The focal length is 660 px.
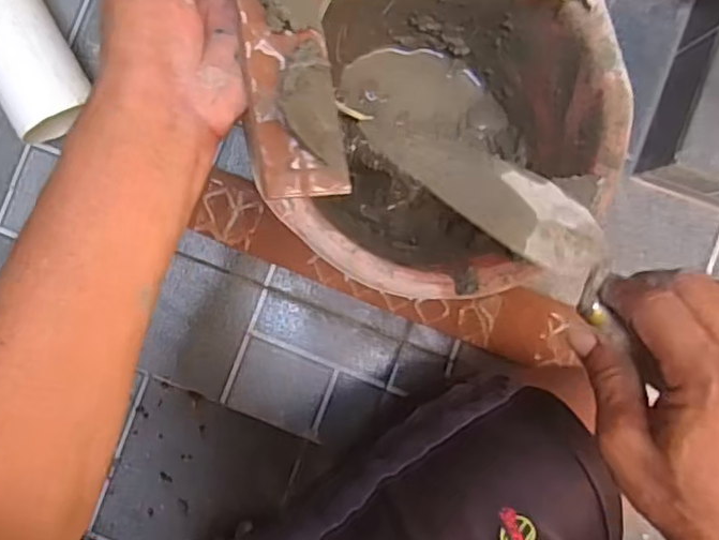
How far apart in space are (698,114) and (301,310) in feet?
1.360

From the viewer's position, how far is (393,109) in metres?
0.674

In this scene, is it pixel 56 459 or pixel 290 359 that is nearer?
pixel 56 459

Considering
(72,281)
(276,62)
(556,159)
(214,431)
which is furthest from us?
(214,431)

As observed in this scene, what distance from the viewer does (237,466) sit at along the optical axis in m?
0.769

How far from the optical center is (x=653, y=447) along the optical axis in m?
0.342

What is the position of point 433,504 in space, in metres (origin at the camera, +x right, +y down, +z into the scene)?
(0.047, 0.162, 0.491)

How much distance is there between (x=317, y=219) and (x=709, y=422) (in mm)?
272

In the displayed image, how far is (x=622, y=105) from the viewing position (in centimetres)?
50.8

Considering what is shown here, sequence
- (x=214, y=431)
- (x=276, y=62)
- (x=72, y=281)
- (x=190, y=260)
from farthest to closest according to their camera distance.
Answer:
(x=214, y=431) > (x=190, y=260) > (x=276, y=62) > (x=72, y=281)

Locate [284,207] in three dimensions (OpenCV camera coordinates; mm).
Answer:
(-58, -48, 490)

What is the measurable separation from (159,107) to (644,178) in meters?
0.550

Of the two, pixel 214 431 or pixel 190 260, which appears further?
pixel 214 431

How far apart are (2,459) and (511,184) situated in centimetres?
28.9

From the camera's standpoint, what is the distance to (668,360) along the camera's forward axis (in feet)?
1.125

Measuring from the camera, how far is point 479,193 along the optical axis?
36.0 cm

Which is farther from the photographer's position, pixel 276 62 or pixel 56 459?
pixel 276 62

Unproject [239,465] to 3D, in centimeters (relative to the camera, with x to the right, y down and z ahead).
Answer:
(-14.2, 22.3, 76.9)

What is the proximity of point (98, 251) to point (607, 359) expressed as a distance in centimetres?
27.1

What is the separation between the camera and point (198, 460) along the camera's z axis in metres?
0.769

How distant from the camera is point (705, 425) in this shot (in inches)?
12.99

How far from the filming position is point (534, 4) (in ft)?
1.779

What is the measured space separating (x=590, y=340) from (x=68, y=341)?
0.274 metres
